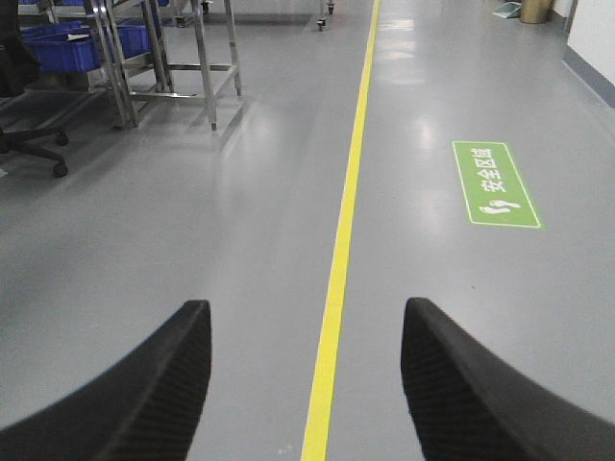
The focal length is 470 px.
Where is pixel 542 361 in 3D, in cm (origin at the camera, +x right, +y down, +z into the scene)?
(62.9, 39.1, 130.2)

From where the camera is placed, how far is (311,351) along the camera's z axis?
4.428 ft

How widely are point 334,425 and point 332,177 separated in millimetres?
1243

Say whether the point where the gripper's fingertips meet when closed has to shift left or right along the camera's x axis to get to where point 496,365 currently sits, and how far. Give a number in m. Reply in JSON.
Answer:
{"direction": "right", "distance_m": 0.036}

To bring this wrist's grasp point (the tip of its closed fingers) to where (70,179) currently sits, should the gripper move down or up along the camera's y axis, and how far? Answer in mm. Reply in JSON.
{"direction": "up", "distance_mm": 202}

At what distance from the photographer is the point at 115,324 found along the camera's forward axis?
144.6 cm

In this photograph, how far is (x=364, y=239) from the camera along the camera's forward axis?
1785 millimetres

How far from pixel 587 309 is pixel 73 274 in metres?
1.65

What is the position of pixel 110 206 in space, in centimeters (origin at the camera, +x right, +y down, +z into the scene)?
(-82.9, -3.9, 201.4)

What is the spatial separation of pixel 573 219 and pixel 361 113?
1.35 metres

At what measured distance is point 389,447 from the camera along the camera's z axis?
1103mm

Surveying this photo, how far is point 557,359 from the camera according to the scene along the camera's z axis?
1309 mm

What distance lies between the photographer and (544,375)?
1.27 metres

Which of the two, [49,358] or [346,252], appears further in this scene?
[346,252]

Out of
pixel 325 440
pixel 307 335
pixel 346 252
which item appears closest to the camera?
pixel 325 440

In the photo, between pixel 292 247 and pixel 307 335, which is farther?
pixel 292 247

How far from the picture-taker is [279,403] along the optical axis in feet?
3.97

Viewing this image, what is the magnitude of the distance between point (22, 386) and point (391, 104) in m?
2.40

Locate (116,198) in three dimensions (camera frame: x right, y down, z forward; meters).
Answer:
(-0.828, -0.078, 2.081)

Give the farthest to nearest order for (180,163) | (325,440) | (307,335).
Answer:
(180,163) > (307,335) > (325,440)

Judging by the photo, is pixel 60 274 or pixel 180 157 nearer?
pixel 60 274

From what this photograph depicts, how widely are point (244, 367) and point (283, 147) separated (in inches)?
55.56

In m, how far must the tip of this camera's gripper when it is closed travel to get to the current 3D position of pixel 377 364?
1.26

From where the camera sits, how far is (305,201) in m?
2.03

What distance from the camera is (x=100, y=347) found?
1.37m

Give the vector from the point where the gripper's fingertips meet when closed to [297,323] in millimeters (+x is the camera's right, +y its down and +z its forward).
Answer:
(-32, 292, 1321)

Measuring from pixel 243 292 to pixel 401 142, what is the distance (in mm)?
1330
